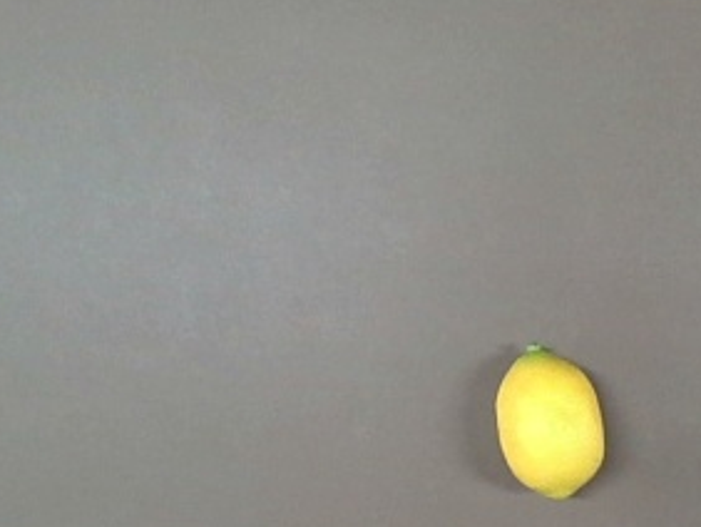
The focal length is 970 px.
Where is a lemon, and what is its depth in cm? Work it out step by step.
Location: (553, 423)
Endpoints: (542, 346), (557, 499)
Size in the image = √((557 − 542)² + (499 − 346)²) = 154 px
Actual size ≈ 9.2 cm
Depth = focal length × actual size / size in the image = 970 × 9.2 / 154 = 57.9 cm
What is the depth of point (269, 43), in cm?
60.2
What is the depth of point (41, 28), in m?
0.60
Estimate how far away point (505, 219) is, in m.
0.61
